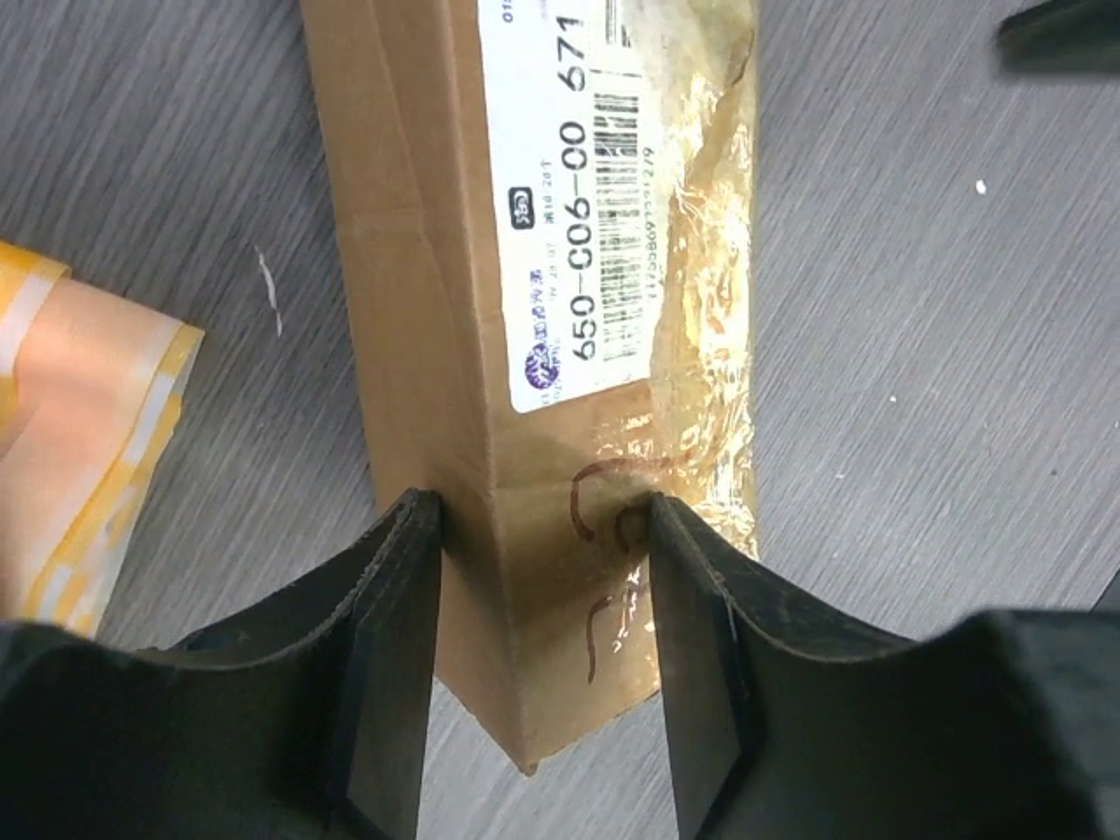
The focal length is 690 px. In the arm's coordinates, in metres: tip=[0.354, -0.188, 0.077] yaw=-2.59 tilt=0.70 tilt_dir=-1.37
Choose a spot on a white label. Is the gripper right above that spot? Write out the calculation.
White label: pixel (573, 121)
Spot straight below the gripper: (546, 507)
Gap right in the picture ≈ -0.001 m
Gap up in the picture ≈ 0.075 m
Picture right, in the arm's axes = (cos(yaw), sin(yaw)) = (cos(-2.59), sin(-2.59)) = (-0.852, -0.524)
Picture up, in the arm's axes = (-sin(yaw), cos(yaw)) = (0.524, -0.852)
Move = gap right × picture right + gap up × picture up = -0.001 × (-0.852, -0.524) + 0.075 × (0.524, -0.852) = (0.040, -0.063) m
New position = tip + move = (0.354, -0.188) + (0.040, -0.063) = (0.394, -0.251) m
Distance to move = √(0.040² + (-0.063)²) = 0.075 m
Lined up (within 0.02 m)? 0.075 ≥ 0.02, so no
